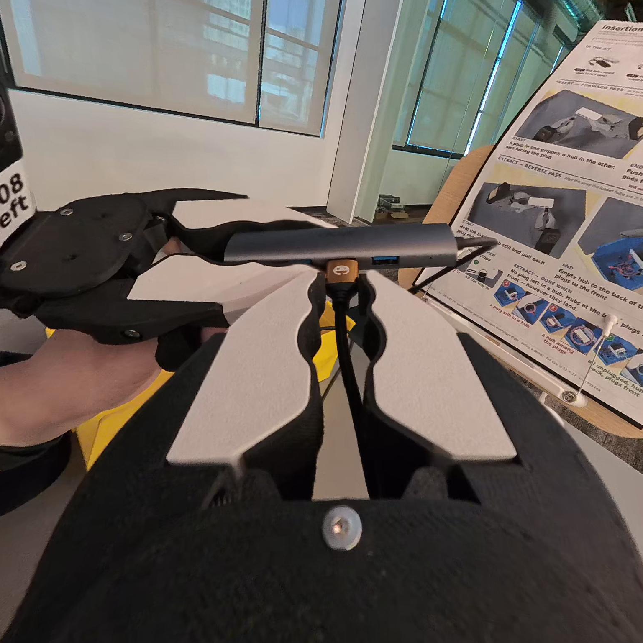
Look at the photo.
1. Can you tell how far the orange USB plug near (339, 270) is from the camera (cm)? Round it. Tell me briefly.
Depth: 14 cm.
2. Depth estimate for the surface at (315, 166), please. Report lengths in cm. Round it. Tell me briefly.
Its depth is about 335 cm.
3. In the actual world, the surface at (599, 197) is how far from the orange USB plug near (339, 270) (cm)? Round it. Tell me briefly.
Somewhere around 36 cm.
